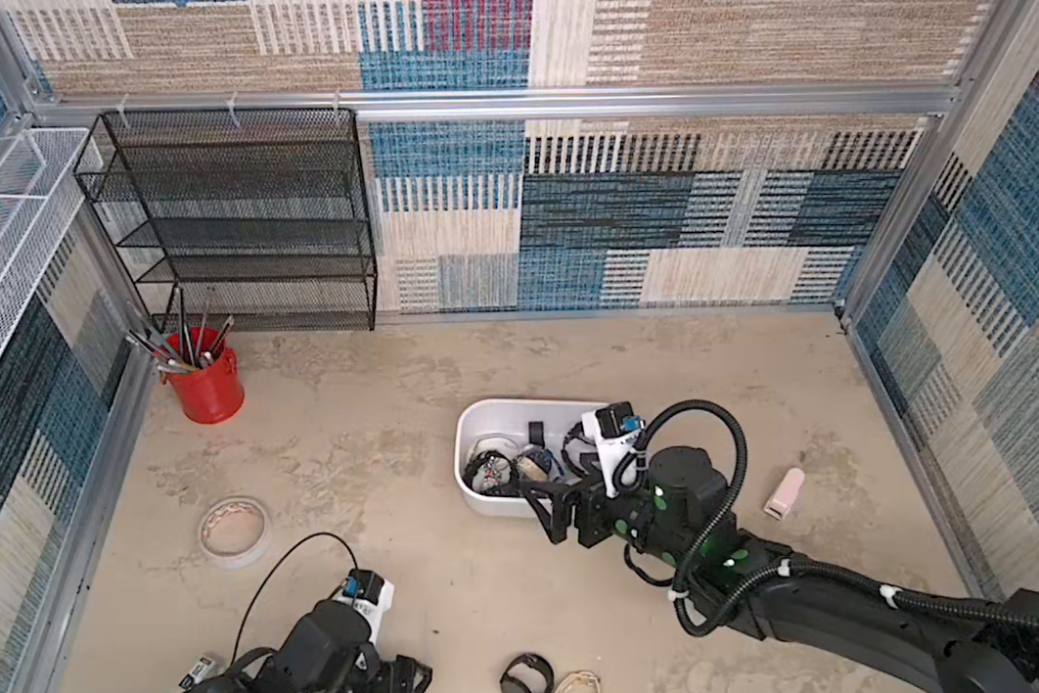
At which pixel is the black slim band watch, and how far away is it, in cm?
(527, 680), 86.2 cm
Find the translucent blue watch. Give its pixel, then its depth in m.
(534, 465), 0.981 m
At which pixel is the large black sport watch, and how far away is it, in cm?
(488, 471), 102.3 cm
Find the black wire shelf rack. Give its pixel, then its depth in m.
(255, 218), 1.118 m
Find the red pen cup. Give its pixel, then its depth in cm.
(211, 392), 110.0 cm
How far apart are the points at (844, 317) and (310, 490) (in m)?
0.923
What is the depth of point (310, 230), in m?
1.134
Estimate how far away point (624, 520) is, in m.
0.752
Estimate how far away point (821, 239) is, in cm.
117.1
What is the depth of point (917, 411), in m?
1.110
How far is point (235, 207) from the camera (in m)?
1.103
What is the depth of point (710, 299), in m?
1.269
